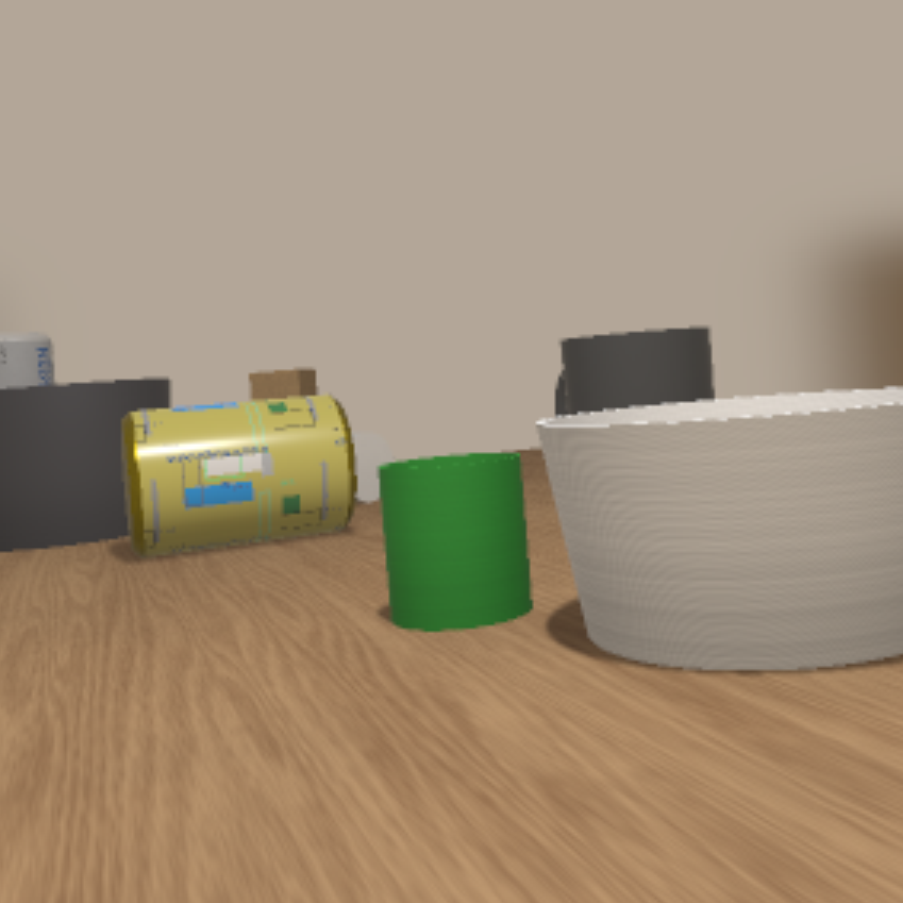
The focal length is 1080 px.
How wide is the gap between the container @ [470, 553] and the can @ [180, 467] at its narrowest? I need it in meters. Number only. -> 0.188
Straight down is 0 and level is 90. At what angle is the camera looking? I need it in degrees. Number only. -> 86
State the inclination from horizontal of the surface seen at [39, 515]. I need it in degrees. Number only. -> 83
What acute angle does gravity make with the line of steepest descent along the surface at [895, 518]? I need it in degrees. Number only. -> 9
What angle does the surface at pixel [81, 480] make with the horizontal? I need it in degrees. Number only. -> 84
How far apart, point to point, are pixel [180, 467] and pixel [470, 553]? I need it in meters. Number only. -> 0.245
